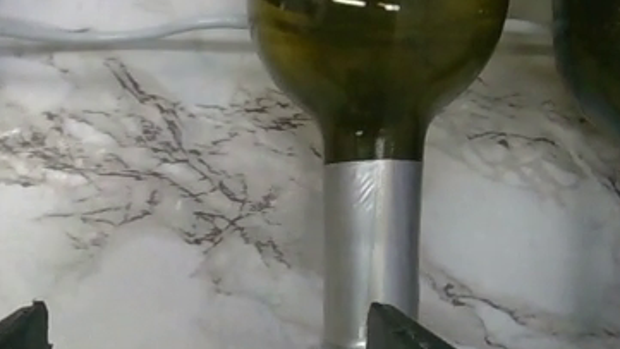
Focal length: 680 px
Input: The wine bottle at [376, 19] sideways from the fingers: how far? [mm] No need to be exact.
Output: right by 44 mm
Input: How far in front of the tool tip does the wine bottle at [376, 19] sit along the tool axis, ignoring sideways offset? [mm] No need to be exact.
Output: 72 mm
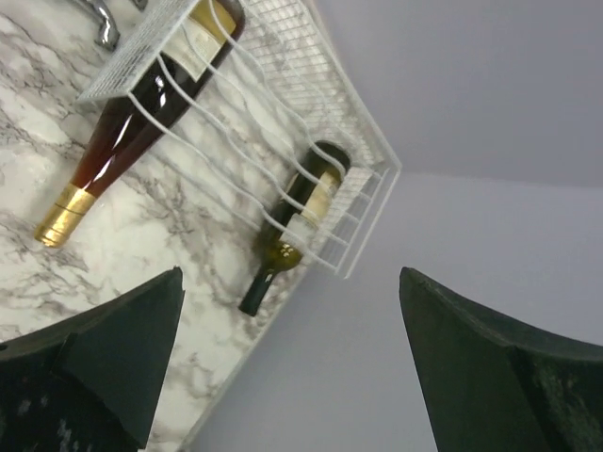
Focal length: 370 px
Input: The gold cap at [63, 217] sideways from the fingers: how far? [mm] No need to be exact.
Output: left by 228 mm
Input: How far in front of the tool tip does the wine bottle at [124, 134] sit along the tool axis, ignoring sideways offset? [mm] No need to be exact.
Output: 232 mm
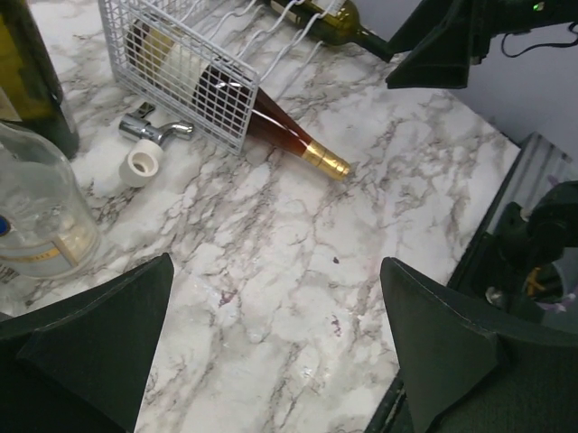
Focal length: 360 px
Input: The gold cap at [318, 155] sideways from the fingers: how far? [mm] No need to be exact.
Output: right by 42 mm
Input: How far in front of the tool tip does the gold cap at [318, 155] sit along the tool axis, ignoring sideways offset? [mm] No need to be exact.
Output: 285 mm
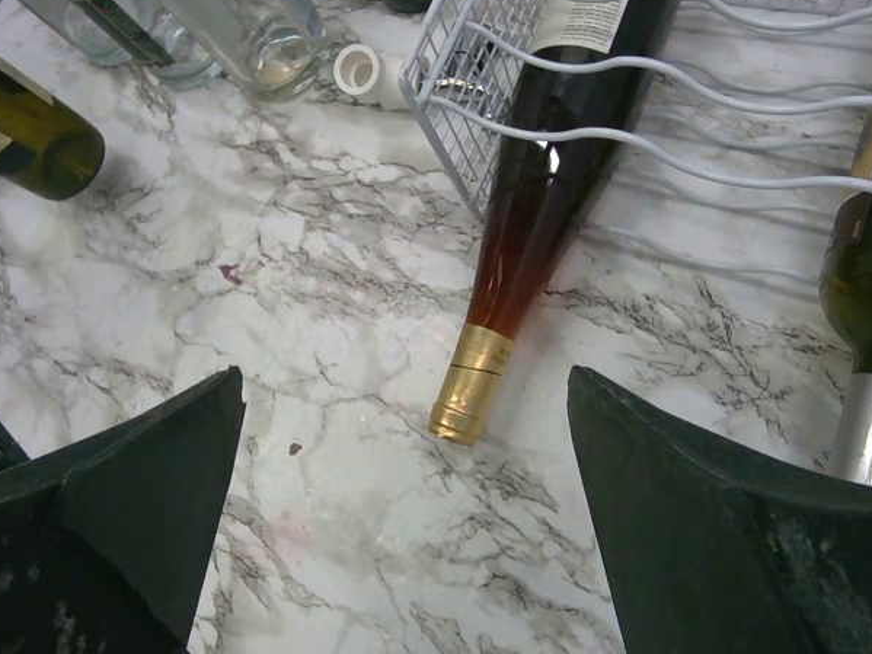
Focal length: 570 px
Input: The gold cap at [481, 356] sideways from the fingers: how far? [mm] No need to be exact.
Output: right by 36 mm
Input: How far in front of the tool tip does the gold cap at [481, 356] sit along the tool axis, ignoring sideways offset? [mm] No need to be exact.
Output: 96 mm
